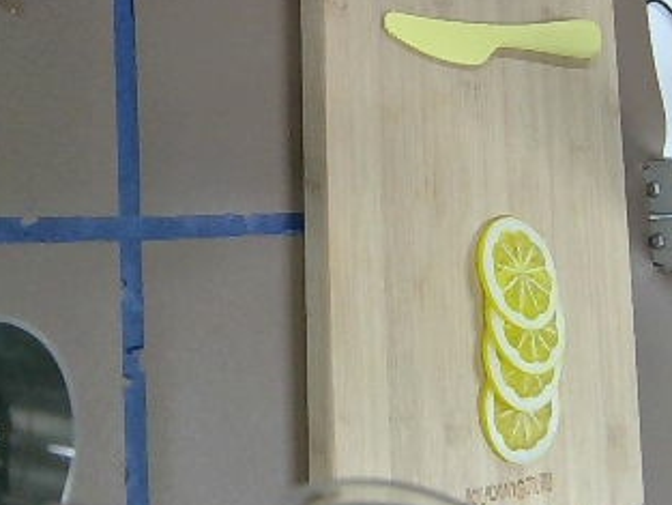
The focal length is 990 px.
depth of point x=138, y=166
No need to be exact.

41 cm

Work out how far point x=275, y=469 is from point x=357, y=7. No need to be exact.

22 cm

Estimate the distance between the camera and point x=275, y=469. No need to be exact.

45 cm

Check: point x=544, y=469 nearer than 80 cm to camera? Return a boolean.

true

